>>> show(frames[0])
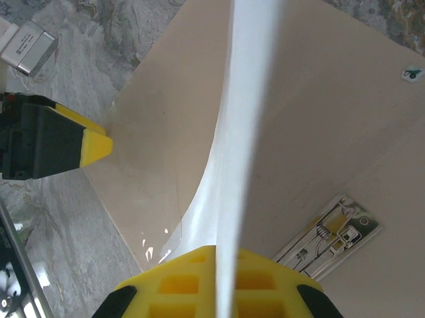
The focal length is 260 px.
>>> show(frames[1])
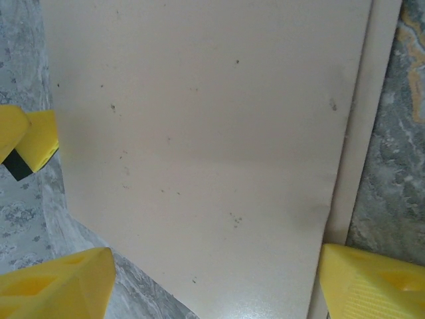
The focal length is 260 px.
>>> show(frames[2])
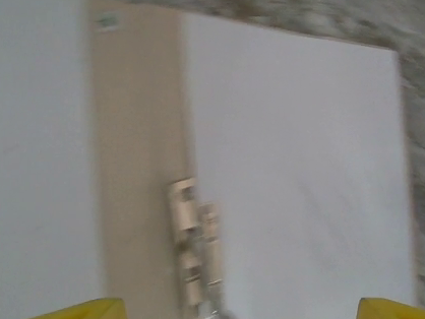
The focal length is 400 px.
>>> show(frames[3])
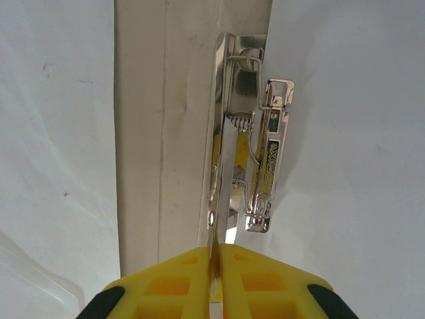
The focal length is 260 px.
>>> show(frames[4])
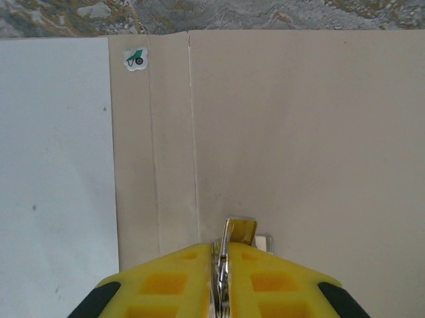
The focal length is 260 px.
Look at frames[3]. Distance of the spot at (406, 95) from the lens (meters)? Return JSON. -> {"value_m": 0.099}
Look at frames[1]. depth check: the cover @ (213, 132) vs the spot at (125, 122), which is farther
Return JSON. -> {"value": "spot at (125, 122)"}
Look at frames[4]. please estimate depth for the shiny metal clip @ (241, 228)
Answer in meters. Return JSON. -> {"value_m": 0.126}
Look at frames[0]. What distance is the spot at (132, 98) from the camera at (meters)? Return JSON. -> {"value_m": 0.312}
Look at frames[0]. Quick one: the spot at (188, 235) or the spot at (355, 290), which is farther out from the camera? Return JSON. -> {"value": "spot at (188, 235)"}
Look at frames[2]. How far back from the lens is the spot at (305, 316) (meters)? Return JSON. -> {"value_m": 0.281}
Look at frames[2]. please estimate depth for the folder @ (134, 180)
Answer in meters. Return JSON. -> {"value_m": 0.229}
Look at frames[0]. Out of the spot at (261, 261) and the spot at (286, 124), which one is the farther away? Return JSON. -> {"value": "spot at (286, 124)"}
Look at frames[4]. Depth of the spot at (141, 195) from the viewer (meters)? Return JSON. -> {"value_m": 0.127}
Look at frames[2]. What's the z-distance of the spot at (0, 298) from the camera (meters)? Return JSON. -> {"value_m": 0.193}
